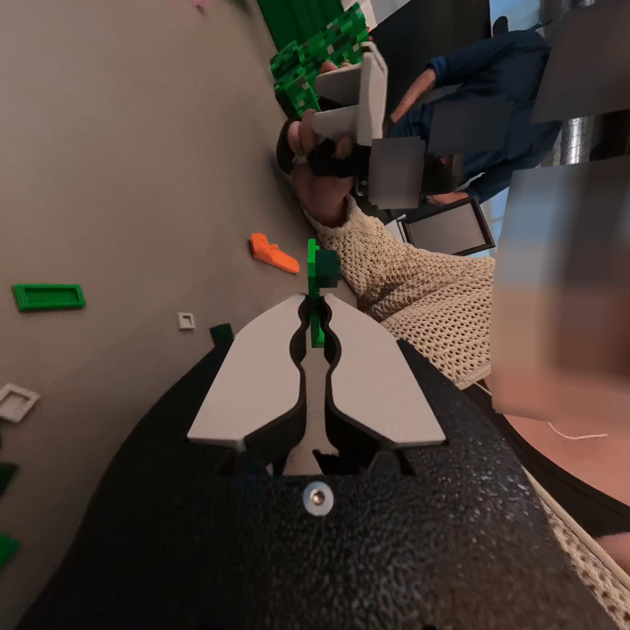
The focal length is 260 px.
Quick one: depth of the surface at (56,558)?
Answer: 7.1 cm
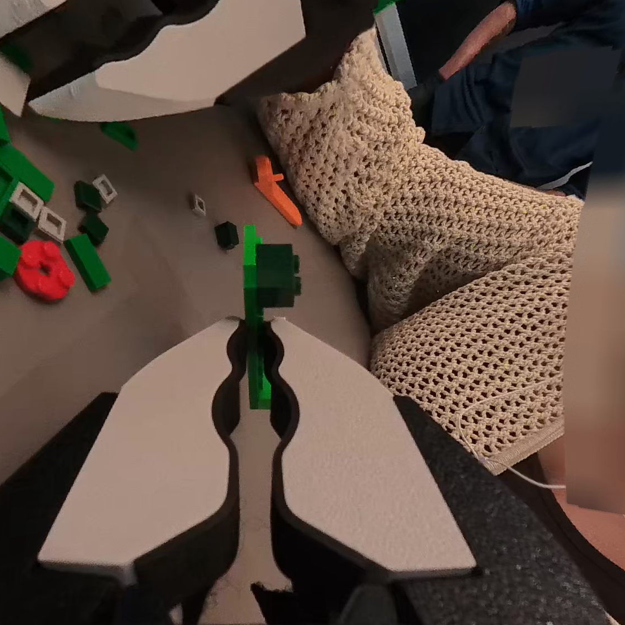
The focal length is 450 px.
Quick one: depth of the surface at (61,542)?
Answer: 5.8 cm
